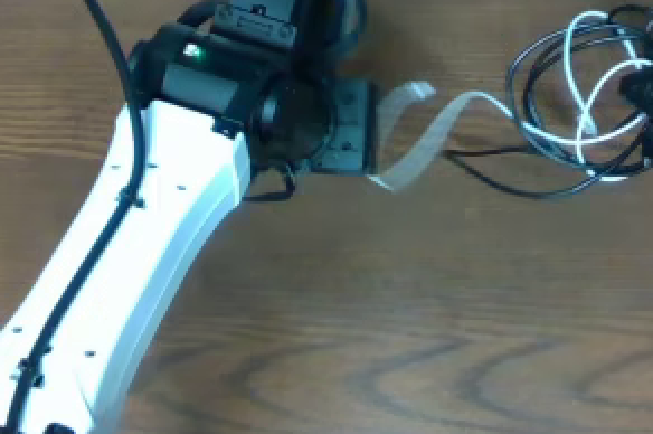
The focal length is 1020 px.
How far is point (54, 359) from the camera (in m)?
0.439
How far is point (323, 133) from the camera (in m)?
0.679
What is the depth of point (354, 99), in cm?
69.6
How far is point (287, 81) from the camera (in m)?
0.539
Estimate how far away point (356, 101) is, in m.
0.696
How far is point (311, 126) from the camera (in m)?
0.652
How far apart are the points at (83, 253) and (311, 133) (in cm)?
22.3
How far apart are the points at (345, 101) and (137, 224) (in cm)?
25.3
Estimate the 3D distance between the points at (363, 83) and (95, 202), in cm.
25.9
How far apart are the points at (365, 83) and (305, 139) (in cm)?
7.0
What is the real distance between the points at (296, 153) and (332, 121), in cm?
4.3
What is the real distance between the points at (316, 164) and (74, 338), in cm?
28.5
